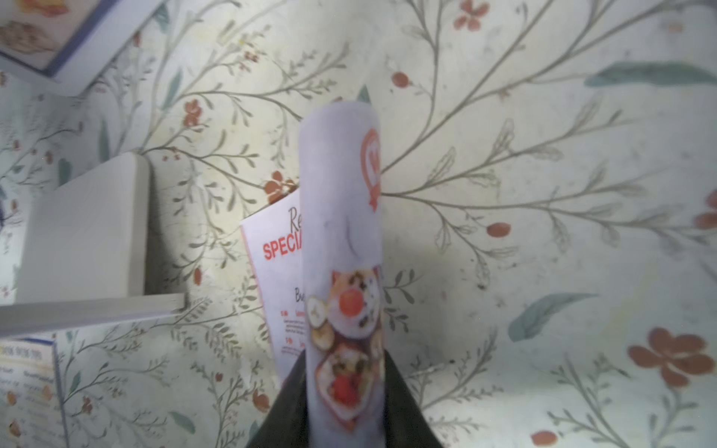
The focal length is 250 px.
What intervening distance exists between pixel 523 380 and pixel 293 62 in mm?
166

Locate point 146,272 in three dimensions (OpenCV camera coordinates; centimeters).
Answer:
(-14.0, 3.4, 17.5)

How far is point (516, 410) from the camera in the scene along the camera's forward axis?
3.92 inches

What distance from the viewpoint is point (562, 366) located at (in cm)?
9.4

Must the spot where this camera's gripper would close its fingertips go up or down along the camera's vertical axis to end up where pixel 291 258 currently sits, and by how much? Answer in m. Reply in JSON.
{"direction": "up", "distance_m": 0.032}

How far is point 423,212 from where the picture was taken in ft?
0.356

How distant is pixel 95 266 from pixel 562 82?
0.274 meters

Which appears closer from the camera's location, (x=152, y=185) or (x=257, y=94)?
(x=257, y=94)

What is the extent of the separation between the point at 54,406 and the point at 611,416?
398 mm

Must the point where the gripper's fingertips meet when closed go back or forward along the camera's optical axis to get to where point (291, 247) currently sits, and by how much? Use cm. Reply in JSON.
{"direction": "forward", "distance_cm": 3.7}

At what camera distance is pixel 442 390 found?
109 mm

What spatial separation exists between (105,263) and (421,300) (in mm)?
200

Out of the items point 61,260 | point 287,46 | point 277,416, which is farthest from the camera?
point 61,260

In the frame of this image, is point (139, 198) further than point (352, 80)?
Yes

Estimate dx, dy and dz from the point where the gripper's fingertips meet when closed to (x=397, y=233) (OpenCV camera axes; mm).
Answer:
(22, -45, 18)

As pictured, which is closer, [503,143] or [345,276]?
[345,276]

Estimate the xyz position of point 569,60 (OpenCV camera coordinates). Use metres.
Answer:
(0.078, -0.053, 0.089)

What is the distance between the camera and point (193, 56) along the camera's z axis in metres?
0.149

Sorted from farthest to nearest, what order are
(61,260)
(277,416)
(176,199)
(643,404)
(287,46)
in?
(61,260) > (176,199) > (287,46) > (643,404) > (277,416)

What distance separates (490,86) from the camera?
9.7cm

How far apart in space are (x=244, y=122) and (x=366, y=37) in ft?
0.247

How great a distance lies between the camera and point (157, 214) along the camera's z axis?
0.168m

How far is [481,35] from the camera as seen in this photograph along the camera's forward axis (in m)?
0.098

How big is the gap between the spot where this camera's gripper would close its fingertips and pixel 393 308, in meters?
0.031

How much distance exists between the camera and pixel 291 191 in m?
0.131

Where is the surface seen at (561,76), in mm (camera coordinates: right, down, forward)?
(77, -48, 90)

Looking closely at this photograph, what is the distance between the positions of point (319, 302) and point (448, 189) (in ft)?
0.227
